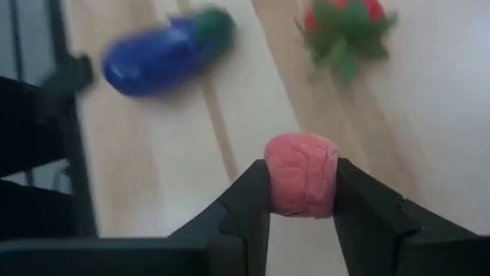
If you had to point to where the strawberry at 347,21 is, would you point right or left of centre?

Right.

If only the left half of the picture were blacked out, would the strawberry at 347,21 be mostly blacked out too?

No.

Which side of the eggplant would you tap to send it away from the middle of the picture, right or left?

Right.

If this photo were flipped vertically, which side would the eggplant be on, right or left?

Left.

